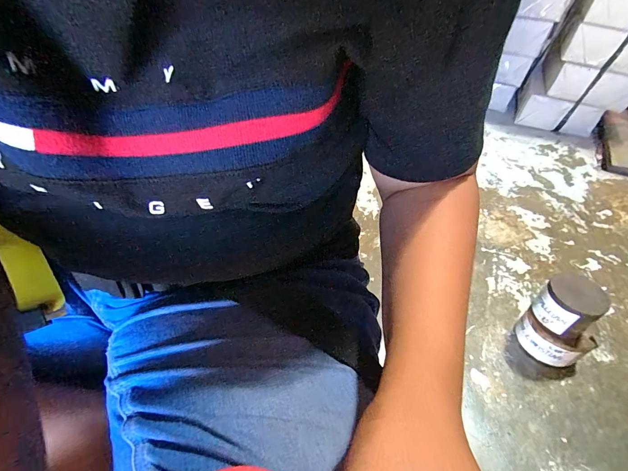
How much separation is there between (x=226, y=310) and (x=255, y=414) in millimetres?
97

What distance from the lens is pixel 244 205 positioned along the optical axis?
226mm

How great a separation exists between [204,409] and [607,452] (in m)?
0.431

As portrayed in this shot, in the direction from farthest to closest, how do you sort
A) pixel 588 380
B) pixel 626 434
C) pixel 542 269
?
1. pixel 542 269
2. pixel 588 380
3. pixel 626 434

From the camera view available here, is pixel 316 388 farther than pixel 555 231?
No

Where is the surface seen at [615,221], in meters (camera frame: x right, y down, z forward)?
(0.581, -0.028, 0.630)

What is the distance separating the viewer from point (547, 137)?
0.851 metres

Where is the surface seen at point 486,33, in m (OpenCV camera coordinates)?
(0.089, -0.104, 0.169)

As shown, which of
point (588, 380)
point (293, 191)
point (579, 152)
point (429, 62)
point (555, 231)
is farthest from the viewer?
point (579, 152)

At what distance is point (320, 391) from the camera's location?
202mm

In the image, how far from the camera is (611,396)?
1.286 ft

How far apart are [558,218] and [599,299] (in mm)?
310

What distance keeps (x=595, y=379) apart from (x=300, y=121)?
49.2cm

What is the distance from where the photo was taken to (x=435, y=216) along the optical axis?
24.1 cm

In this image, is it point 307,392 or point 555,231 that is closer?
point 307,392

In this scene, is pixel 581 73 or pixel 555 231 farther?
pixel 581 73

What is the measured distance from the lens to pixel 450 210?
24.8 cm

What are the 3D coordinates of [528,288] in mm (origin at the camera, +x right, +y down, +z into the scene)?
(336, 83, 511)

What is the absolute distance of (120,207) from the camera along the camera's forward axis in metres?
0.178

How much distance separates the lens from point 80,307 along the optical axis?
30.7cm

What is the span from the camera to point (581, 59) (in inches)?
31.32

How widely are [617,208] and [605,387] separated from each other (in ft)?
1.395

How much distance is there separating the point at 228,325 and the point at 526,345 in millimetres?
396
